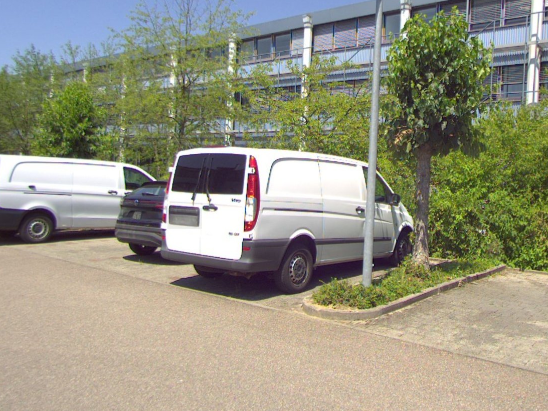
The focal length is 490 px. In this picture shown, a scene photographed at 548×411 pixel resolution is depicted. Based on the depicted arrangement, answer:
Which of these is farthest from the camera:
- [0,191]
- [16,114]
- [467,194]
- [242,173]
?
[16,114]

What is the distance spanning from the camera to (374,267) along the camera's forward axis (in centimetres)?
831

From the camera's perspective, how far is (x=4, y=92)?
29847mm

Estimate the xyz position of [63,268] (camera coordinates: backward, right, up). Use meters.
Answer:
(-8.05, -3.19, -0.93)

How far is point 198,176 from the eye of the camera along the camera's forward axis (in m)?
6.56

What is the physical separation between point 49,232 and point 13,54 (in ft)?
80.4

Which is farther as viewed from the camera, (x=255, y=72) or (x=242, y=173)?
(x=255, y=72)

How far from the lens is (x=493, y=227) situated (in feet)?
30.9

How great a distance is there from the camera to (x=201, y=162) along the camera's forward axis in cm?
673

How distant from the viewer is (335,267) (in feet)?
27.3

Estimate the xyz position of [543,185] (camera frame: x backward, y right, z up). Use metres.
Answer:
(-9.35, 5.39, 0.38)

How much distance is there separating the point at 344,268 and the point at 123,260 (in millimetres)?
3741

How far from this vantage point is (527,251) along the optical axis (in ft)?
28.4

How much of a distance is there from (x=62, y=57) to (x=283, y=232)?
1179 inches

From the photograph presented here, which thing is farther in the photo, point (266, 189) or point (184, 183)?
point (184, 183)

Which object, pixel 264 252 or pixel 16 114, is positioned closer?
pixel 264 252

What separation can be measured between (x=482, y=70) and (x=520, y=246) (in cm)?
395

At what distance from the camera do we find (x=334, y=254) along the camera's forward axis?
7.61 m

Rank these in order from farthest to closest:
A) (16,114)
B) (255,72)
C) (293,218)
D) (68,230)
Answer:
(16,114), (255,72), (68,230), (293,218)

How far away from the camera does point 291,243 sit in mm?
6745

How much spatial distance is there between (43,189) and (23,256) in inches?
112

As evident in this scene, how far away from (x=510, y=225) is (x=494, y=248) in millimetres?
580

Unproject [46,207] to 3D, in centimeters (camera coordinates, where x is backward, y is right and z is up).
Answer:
(-1177, -505, -3)
